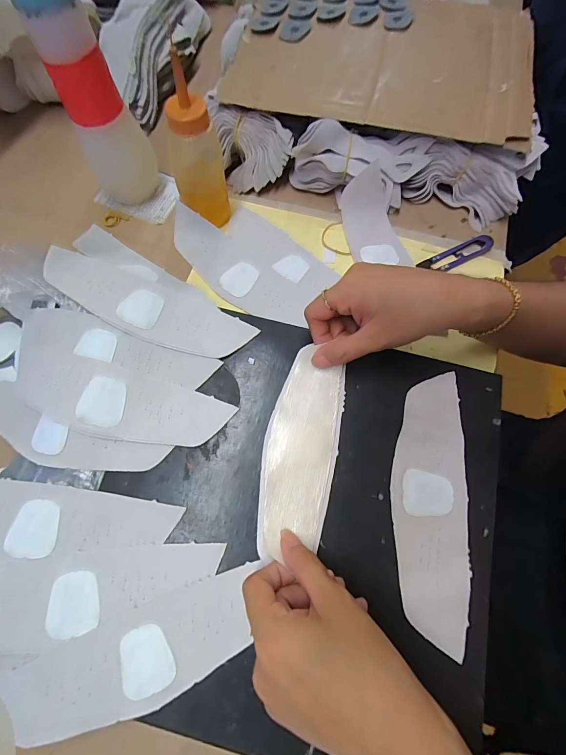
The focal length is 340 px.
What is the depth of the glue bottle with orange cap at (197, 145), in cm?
32.3
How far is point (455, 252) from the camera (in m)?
0.362
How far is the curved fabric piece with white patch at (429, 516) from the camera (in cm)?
26.5
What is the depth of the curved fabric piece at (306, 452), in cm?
27.2
